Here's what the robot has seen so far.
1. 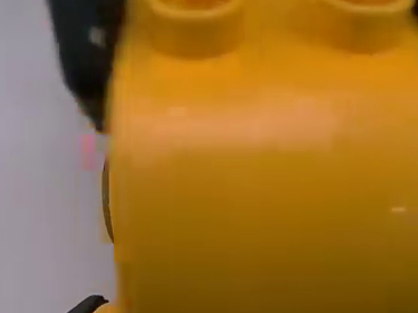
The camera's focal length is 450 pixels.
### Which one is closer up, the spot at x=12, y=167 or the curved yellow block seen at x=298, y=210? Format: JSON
{"value": "curved yellow block seen at x=298, y=210"}

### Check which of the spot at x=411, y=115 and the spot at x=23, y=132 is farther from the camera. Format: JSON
{"value": "spot at x=23, y=132"}

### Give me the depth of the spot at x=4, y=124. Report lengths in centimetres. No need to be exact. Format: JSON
{"value_cm": 15}

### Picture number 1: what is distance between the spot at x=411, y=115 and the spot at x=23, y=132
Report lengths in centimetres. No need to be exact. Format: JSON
{"value_cm": 14}

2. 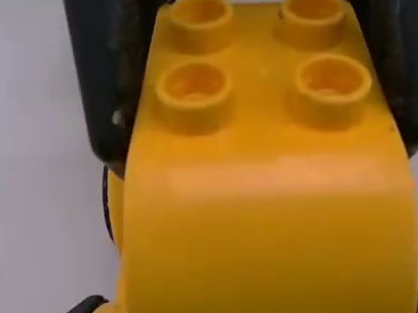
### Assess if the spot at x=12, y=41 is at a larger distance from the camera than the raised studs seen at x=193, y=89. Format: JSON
{"value": true}

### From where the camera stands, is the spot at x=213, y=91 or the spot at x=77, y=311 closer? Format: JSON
{"value": "spot at x=213, y=91"}

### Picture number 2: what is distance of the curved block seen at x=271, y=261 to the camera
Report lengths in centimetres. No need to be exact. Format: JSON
{"value_cm": 5}

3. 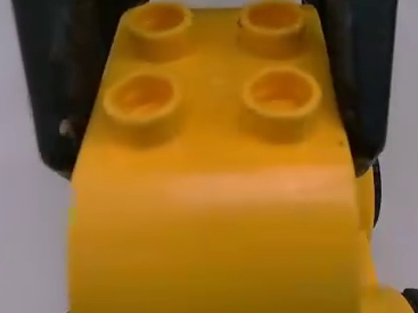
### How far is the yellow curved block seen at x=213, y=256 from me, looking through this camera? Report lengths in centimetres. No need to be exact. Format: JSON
{"value_cm": 5}

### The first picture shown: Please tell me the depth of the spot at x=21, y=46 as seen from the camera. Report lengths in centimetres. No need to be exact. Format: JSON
{"value_cm": 18}

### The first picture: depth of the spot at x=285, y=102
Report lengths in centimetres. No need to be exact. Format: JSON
{"value_cm": 4}

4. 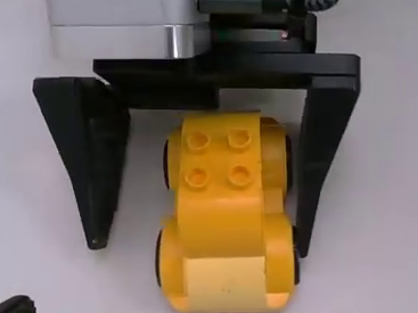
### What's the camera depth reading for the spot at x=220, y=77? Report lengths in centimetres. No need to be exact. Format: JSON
{"value_cm": 18}

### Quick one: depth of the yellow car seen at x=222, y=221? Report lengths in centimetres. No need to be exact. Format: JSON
{"value_cm": 17}

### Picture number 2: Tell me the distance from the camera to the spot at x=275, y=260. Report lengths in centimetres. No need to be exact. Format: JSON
{"value_cm": 5}

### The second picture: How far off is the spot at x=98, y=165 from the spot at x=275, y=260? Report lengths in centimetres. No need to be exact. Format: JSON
{"value_cm": 9}

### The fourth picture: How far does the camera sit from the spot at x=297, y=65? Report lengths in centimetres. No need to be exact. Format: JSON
{"value_cm": 17}

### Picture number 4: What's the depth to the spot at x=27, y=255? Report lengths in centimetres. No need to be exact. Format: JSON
{"value_cm": 23}

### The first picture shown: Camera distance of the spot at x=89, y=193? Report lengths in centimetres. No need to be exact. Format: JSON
{"value_cm": 13}

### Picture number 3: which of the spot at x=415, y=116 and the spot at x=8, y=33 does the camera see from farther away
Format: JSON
{"value": "spot at x=8, y=33"}

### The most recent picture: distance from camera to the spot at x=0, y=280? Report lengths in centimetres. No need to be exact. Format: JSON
{"value_cm": 22}

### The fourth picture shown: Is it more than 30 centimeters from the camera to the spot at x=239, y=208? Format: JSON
{"value": false}

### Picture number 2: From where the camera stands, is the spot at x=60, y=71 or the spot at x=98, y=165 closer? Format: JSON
{"value": "spot at x=98, y=165"}

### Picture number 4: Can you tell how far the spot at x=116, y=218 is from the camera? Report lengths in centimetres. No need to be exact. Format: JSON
{"value_cm": 23}

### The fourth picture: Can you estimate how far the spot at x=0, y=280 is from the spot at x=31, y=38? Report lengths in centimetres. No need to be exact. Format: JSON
{"value_cm": 16}

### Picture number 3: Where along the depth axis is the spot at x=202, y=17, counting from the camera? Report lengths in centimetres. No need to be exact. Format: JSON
{"value_cm": 7}

